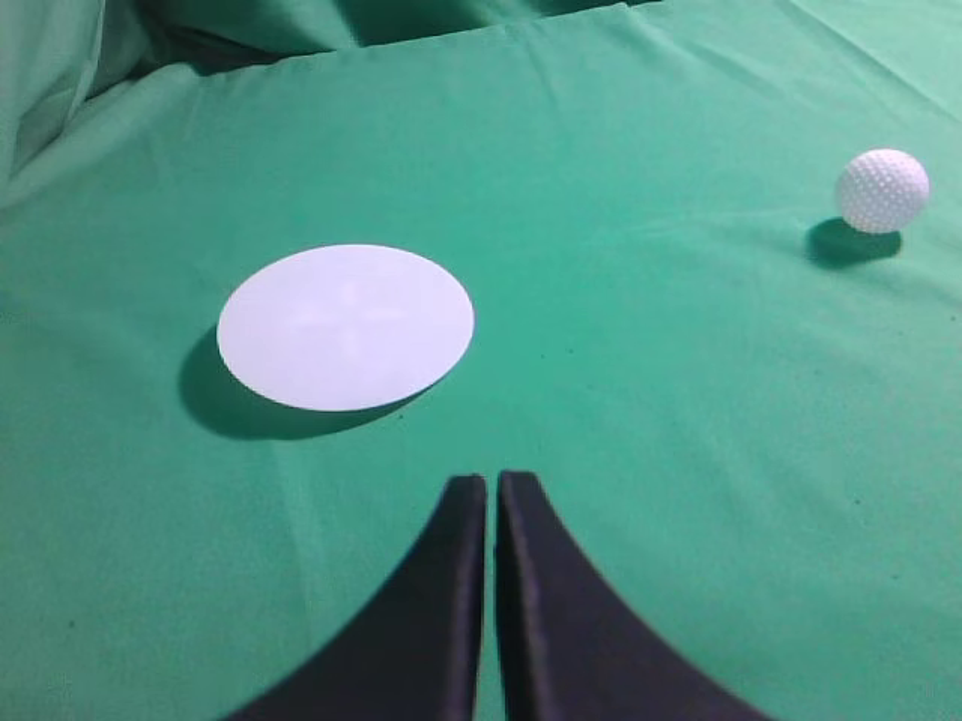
Can you tell me how I should move the hand, sideways, vertically and forward or back, to get to the ball seen at (883, 187)? Answer in a sentence.
To touch the ball seen at (883, 187), the robot must shift its gripper 17.7 centimeters to the right, 1.5 centimeters up and 23.7 centimeters forward.
From where this photo was taken, how far away is the round white plate seen at (338, 326)? Answer in a sentence.
In this image, the depth of the round white plate seen at (338, 326) is roughly 34.6 centimeters.
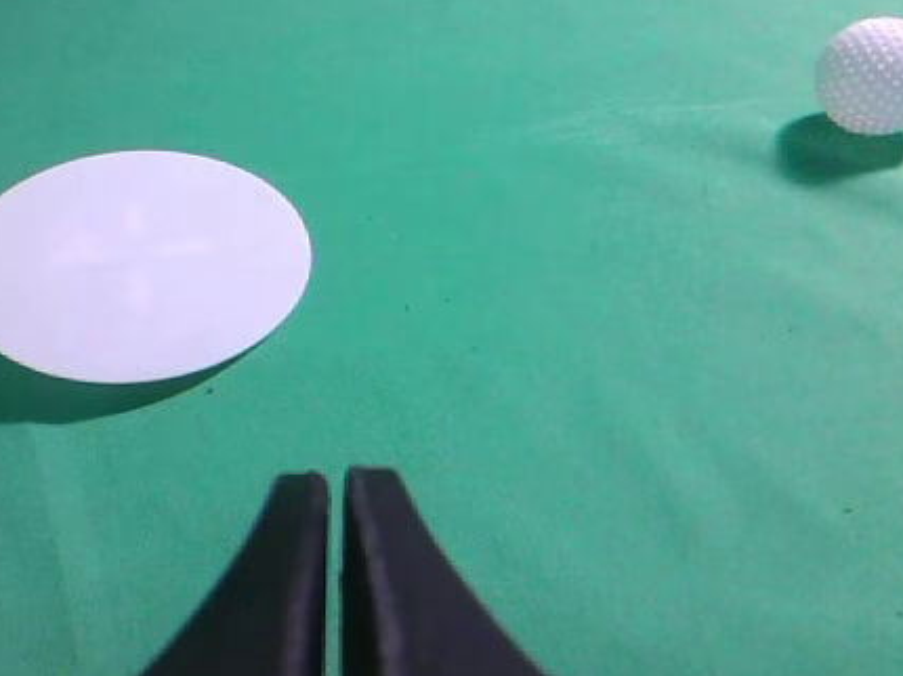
Can you tell me how I should move the hand, sideways, vertically and forward or back, to get to the ball seen at (883, 66)? Answer in a sentence.
To touch the ball seen at (883, 66), the robot must shift its gripper 17.7 centimeters to the right, 1.6 centimeters up and 23.7 centimeters forward.
From where this photo was taken, how far away is the round white plate seen at (127, 265)? Answer in a sentence.
In this image, the depth of the round white plate seen at (127, 265) is roughly 34.6 centimeters.
